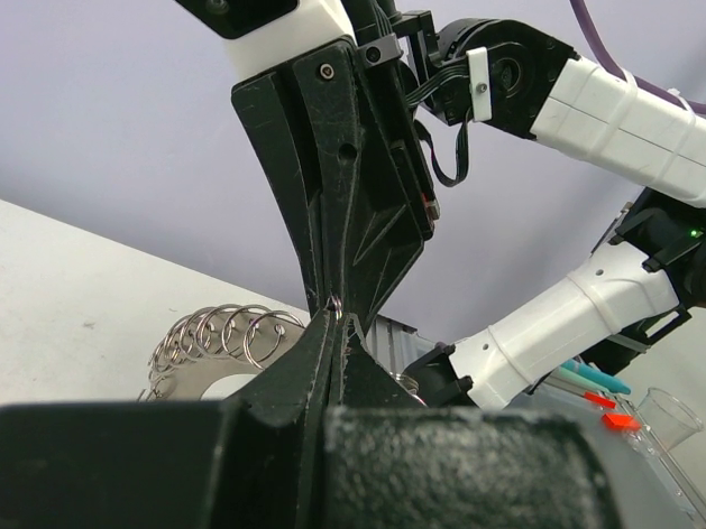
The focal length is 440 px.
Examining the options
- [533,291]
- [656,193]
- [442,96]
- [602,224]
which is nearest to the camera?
[442,96]

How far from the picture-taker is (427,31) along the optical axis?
0.814 ft

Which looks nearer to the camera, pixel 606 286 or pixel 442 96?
pixel 442 96

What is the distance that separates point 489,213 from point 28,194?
0.703 m

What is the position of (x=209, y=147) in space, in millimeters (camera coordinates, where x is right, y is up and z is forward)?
(-207, 169, 636)

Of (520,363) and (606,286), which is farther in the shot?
(520,363)

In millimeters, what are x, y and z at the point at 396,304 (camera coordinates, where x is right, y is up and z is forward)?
(74, -67, 746)

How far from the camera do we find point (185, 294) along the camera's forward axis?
60.2 centimetres

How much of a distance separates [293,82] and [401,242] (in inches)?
3.37

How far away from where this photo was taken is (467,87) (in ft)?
0.820

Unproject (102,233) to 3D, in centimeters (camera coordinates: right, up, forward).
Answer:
(-39.6, 4.9, 69.3)

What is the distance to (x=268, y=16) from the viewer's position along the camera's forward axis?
0.605 ft

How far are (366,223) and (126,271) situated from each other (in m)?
0.507

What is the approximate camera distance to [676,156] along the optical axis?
1.010 feet

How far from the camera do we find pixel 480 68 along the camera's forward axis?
0.245 metres

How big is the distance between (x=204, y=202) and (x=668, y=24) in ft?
2.200

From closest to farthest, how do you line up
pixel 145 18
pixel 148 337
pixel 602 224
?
pixel 148 337 < pixel 145 18 < pixel 602 224

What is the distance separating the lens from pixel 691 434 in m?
0.692

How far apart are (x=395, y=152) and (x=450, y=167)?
462 millimetres

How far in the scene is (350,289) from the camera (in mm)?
170

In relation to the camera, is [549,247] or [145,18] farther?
[549,247]

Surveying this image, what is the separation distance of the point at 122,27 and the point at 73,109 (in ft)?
0.449

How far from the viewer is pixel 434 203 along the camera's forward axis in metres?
0.220
